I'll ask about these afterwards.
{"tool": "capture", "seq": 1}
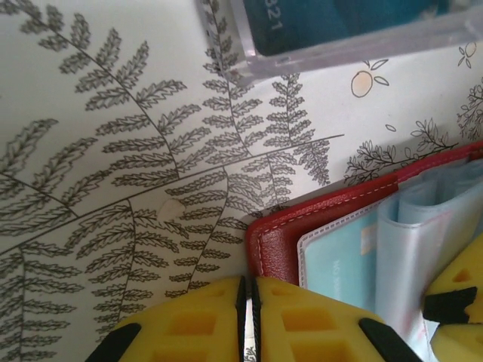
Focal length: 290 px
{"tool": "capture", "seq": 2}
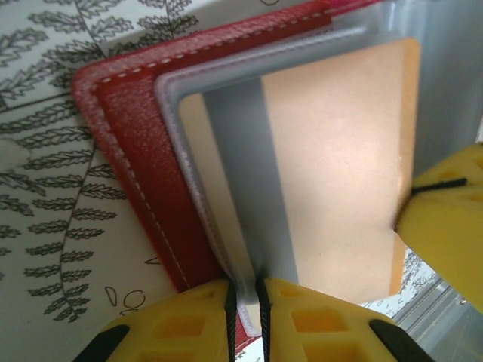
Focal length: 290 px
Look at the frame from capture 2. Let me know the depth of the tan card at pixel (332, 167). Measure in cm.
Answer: 7.5 cm
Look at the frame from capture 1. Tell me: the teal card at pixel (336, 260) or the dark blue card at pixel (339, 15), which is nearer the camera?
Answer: the dark blue card
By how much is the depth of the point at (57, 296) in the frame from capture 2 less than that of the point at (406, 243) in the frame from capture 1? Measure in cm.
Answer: 2.6 cm
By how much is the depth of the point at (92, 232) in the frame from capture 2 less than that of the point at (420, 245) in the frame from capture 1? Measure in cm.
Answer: 2.7 cm
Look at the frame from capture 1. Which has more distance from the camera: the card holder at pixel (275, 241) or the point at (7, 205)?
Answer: the card holder at pixel (275, 241)
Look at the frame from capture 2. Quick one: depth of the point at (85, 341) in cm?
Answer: 7.5 cm
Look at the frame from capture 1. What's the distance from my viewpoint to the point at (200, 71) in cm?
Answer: 6.9 cm
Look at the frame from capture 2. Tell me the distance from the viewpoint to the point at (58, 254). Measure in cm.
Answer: 6.4 cm
